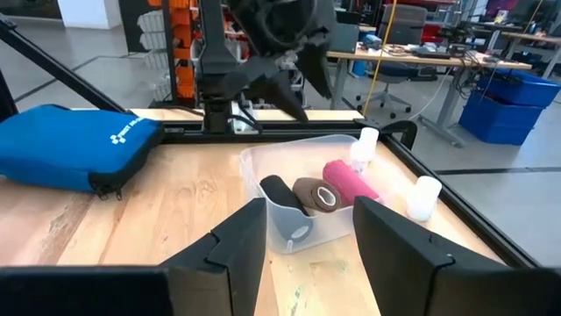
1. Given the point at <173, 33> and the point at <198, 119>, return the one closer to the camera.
the point at <198, 119>
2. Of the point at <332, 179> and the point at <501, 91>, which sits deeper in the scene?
the point at <501, 91>
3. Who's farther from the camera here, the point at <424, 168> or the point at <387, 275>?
the point at <424, 168>
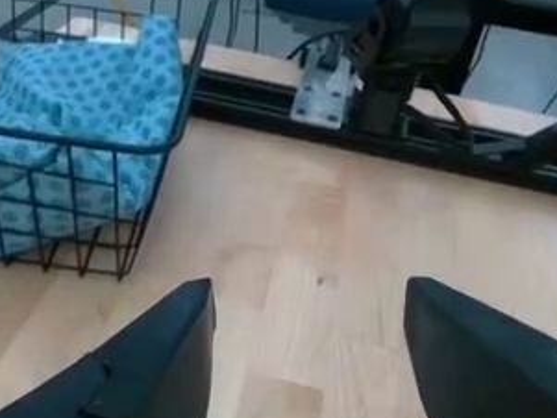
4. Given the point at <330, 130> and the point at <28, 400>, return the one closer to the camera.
the point at <28, 400>
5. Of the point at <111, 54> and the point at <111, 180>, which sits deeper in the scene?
the point at <111, 54>
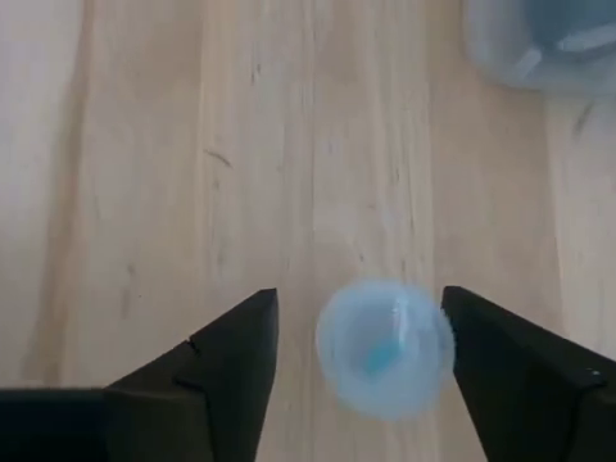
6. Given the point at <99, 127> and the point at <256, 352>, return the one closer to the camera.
the point at <256, 352>
